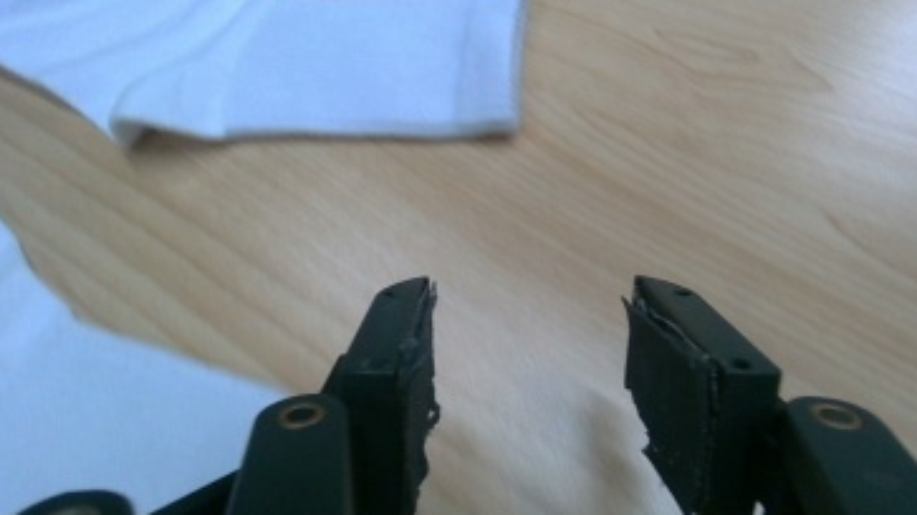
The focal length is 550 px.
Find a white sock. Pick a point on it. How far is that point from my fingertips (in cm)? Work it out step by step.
Where the fingertips would meet: at (527, 321), depth: about 11.2 cm
White sock: at (203, 61), depth: about 19.7 cm
Forward = object depth - fingertip depth = 19.7 - 11.2 = 8.5 cm
Right of the fingertips: about -11.0 cm
Down from the fingertips: about -8.9 cm
Distance = sqrt(forward^2 + right^2 + down^2) = sqrt(8.5^2 + (-11.0)^2 + (-8.9)^2) = 16.5 cm
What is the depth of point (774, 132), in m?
0.171
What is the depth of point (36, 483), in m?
0.136
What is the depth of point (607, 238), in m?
0.159
